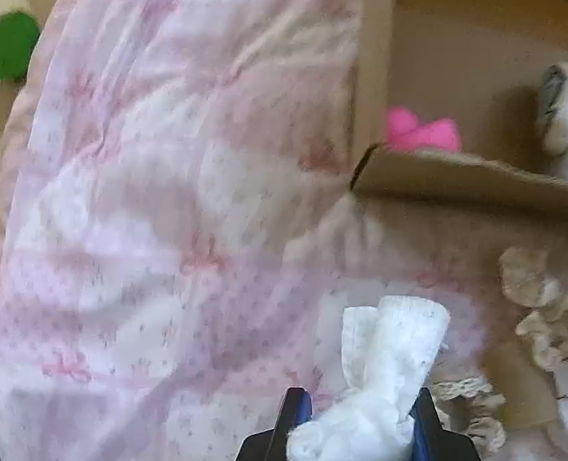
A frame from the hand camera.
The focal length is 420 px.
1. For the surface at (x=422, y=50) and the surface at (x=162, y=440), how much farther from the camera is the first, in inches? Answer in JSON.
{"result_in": 2.8}
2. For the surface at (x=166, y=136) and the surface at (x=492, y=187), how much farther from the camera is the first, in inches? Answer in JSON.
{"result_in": 2.4}
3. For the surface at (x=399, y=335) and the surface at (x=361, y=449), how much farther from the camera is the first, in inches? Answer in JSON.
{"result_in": 1.0}
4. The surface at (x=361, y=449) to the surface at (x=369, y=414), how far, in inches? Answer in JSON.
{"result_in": 0.4}
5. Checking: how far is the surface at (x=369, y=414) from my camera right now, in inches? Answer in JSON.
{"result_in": 3.7}
